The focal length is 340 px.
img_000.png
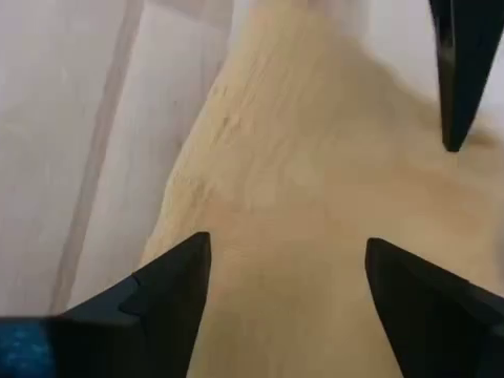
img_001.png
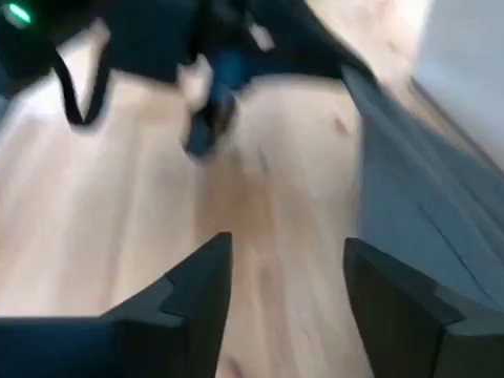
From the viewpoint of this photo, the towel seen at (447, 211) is 22 cm away.
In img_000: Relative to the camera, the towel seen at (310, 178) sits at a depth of 17 cm.
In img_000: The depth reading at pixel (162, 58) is 16 cm.
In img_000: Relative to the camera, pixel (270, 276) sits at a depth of 15 cm.
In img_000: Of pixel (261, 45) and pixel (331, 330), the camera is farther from pixel (261, 45).
